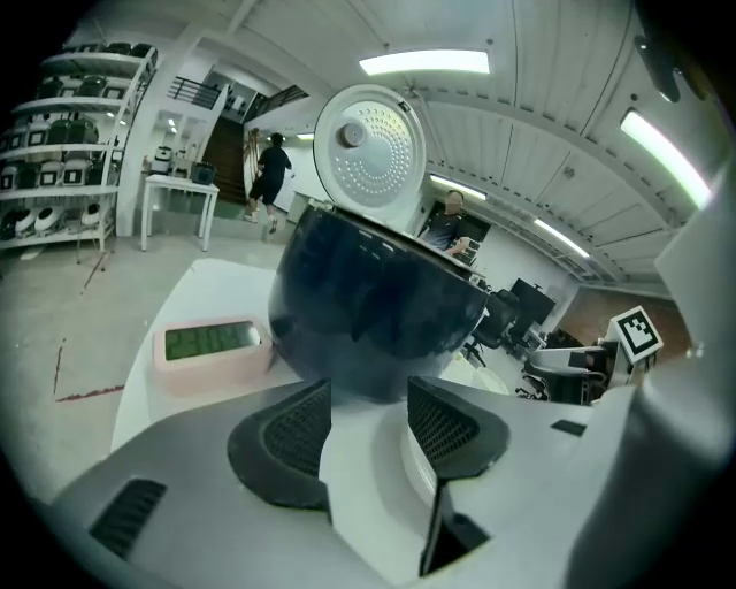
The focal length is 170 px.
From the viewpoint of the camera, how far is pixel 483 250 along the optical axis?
12.926 ft

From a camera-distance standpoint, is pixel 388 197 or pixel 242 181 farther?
pixel 242 181

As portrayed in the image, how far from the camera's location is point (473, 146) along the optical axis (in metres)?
1.920

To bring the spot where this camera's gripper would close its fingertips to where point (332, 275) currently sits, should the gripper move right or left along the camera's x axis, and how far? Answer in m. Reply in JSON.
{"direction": "left", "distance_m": 0.035}

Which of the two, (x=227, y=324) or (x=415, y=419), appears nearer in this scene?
(x=415, y=419)

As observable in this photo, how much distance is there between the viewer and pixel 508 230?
3.418 m

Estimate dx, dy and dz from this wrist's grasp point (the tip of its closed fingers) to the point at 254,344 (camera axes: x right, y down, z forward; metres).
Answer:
(-0.140, 0.005, 0.067)

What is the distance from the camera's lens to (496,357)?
2802mm

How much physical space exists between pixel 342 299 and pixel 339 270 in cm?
2.2

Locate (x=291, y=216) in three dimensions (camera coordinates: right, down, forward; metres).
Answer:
(-1.755, -1.774, 3.578)

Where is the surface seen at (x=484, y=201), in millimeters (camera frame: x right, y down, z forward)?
(2641, -2113, 3246)

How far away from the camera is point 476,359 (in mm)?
2245

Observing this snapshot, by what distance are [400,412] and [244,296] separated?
35.2 cm

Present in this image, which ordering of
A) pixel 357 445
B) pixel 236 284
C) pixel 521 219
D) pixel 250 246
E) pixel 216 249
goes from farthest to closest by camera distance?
pixel 521 219, pixel 250 246, pixel 216 249, pixel 236 284, pixel 357 445

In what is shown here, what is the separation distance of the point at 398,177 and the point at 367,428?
0.455 meters

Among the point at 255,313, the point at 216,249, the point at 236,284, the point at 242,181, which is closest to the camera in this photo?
the point at 255,313

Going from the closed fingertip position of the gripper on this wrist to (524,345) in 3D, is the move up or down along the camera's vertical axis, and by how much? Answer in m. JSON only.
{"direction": "down", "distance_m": 1.180}

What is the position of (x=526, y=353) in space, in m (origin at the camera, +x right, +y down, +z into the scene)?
(3.852, 1.452, 3.264)

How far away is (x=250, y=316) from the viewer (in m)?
0.204

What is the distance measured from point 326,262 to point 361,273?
0.030 metres

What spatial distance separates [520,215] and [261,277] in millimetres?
4641

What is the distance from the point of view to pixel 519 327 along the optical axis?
3583 millimetres

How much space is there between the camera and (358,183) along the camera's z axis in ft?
0.952

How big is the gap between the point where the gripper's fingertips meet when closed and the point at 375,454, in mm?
142

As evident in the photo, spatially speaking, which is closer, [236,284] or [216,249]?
[236,284]

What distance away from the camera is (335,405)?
0.658 ft

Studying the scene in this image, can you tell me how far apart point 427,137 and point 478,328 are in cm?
318.4
